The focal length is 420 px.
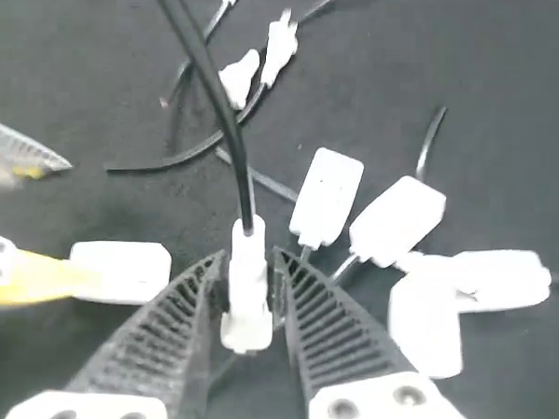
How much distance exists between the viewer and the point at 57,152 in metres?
0.264

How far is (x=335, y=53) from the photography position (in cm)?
31.0

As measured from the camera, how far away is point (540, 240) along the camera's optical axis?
0.888 feet

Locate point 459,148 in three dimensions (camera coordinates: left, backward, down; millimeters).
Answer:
(-122, -290, -41)

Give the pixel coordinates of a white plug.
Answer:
(245, 311)

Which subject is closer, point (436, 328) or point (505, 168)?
point (436, 328)

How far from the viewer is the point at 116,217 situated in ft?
0.826

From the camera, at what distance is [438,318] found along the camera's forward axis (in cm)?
22.8

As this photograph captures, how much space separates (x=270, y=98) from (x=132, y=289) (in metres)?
0.155

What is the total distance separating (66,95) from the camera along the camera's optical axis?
279 mm

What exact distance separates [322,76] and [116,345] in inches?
10.01

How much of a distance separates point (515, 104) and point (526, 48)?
0.057 metres

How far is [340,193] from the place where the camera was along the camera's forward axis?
9.87 inches

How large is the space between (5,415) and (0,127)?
143 mm

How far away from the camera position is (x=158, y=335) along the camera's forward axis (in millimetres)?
96

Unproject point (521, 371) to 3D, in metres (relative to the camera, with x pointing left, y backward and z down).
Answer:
(-0.136, -0.240, 0.091)

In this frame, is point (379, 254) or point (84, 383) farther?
point (379, 254)

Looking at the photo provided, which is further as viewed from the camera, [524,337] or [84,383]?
[524,337]
